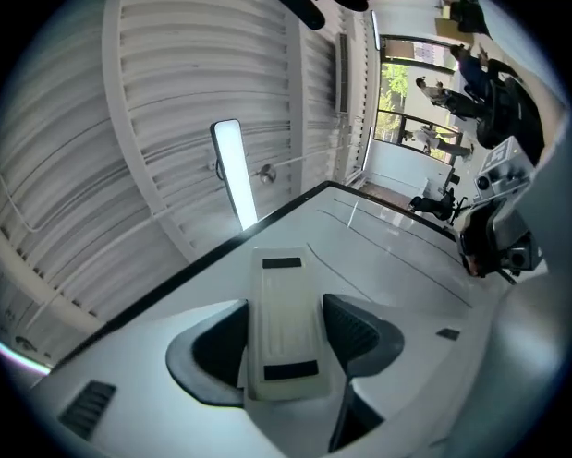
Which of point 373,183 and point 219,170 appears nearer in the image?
point 219,170

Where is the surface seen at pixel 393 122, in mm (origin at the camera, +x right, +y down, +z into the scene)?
(3450, -3410, 3116)

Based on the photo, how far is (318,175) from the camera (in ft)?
9.298

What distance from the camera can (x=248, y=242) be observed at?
0.225 metres

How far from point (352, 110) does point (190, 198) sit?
3.065m

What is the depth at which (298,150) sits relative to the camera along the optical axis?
1826 mm

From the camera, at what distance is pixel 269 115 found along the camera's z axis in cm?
138.1

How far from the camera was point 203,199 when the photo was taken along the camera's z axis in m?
1.324

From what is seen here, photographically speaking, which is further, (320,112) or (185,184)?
(320,112)

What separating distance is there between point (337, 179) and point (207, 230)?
3271 millimetres

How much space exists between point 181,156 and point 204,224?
770mm

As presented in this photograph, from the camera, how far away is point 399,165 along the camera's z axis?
141.99 inches

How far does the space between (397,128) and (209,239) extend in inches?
229.43

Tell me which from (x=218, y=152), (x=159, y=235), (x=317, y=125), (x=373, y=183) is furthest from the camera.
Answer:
(x=373, y=183)

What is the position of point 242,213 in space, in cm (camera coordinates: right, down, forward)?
(-40.8, -14.3, 127.0)

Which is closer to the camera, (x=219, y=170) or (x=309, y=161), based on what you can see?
(x=219, y=170)

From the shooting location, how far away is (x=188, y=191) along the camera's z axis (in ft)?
3.803

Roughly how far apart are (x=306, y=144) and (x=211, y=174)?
136.8cm

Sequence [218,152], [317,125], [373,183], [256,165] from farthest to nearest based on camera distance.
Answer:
1. [373,183]
2. [317,125]
3. [256,165]
4. [218,152]

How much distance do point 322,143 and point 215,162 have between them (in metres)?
2.113

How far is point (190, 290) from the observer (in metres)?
0.161

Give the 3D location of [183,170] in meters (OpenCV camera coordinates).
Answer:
(-0.930, -0.530, 1.036)

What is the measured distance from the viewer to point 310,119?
1884 mm
